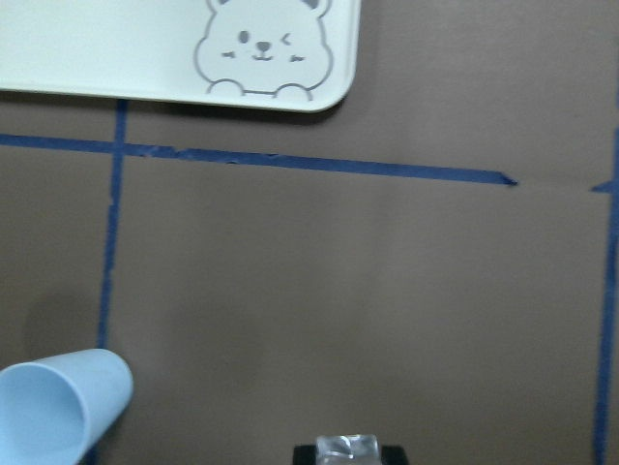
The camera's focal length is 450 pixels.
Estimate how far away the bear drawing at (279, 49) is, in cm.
36.7
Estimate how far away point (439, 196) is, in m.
0.349
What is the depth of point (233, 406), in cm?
36.1
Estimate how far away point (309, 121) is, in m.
0.359
